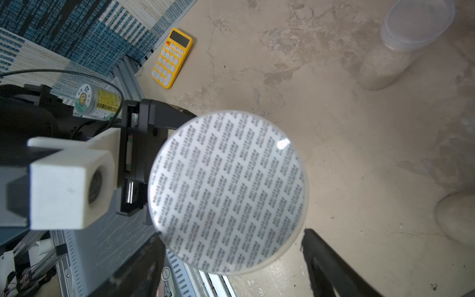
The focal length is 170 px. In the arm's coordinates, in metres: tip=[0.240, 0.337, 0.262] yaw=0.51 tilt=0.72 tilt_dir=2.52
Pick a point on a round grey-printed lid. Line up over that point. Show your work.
Round grey-printed lid: pixel (228, 197)
Spot straight below the gripper: (235, 242)
Gap right in the picture ≈ 0.000 m
Gap up in the picture ≈ 0.024 m
Picture right, in the arm's axes = (cos(yaw), sin(yaw)) = (cos(0.51), sin(0.51)) = (0.873, 0.488)
Picture up, in the arm's axes = (-sin(yaw), cos(yaw)) = (-0.488, 0.873)
Move = gap right × picture right + gap up × picture up = 0.000 × (0.873, 0.488) + 0.024 × (-0.488, 0.873) = (-0.012, 0.021) m
Target = tip + move = (0.240, 0.337) + (-0.012, 0.021) = (0.228, 0.358) m
Length of the move = √((-0.012)² + 0.021²) = 0.024 m
Lined up before moving (within 0.02 m)? 0.024 ≥ 0.02, so no
